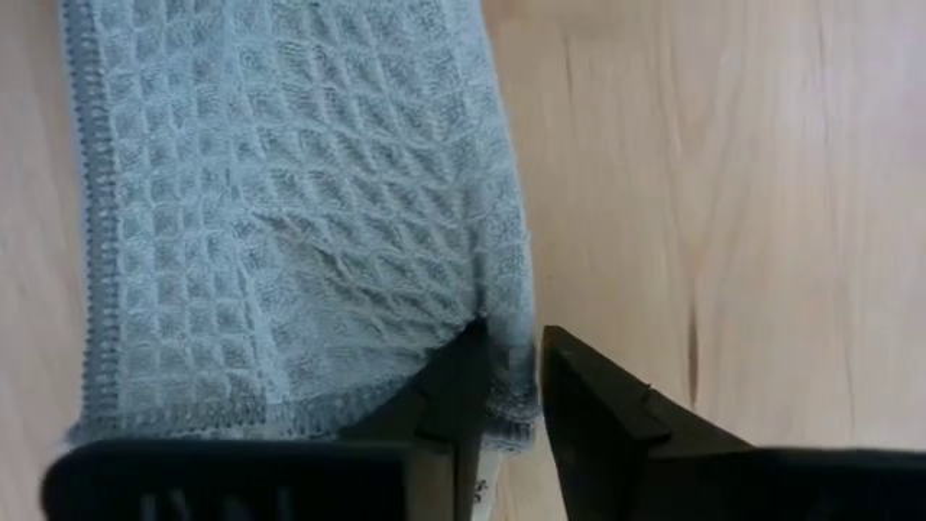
The towel located at (307, 230) sits on which side of the fingers, left or right?
Left.

